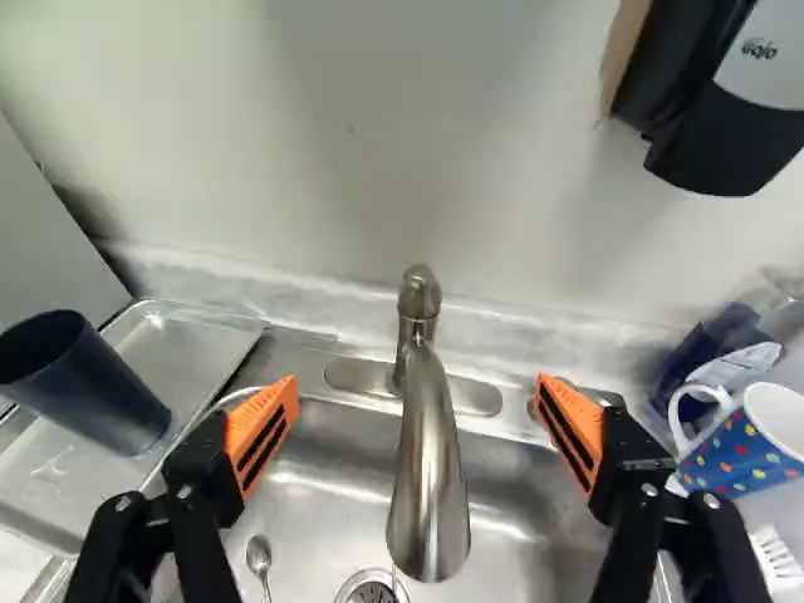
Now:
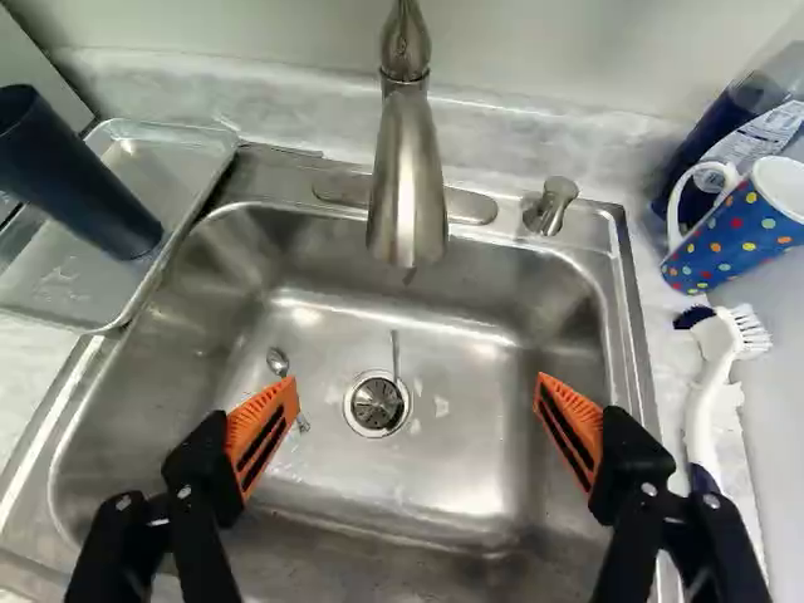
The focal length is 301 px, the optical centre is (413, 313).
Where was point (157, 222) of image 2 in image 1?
[167, 412]
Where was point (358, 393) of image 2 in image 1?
[350, 600]
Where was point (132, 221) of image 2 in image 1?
[143, 421]
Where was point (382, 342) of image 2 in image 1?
[381, 533]
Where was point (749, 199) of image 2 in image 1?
[747, 431]
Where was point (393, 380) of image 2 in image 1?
[391, 583]
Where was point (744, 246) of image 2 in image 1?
[754, 473]
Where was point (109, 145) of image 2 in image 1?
[139, 323]
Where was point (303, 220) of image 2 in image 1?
[312, 403]
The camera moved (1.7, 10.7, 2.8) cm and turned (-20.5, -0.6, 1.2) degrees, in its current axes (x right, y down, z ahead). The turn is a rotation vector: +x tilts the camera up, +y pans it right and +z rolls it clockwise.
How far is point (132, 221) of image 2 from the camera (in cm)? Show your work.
In image 1: (143, 421)
Lens distortion: small
Corrected for the turn = (143, 421) rotated by (20.5, 0.6, -1.2) degrees = (166, 314)
Parallax in y = 314 − 221 = 93 px
Pixels from centre = 314 − 313 = 1 px
Depth = (focal length × move down − pixels from centre × move ahead) / parallax = (301 × 10.7 − 1 × 2.8) / 93 = (3220.7 − 2.8) / 93 = 3217.9 / 93 = 34.6 cm
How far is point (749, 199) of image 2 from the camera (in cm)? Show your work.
In image 1: (747, 431)
Lens distortion: too large to triangulate
Depth by eye ≈ 26.3 cm
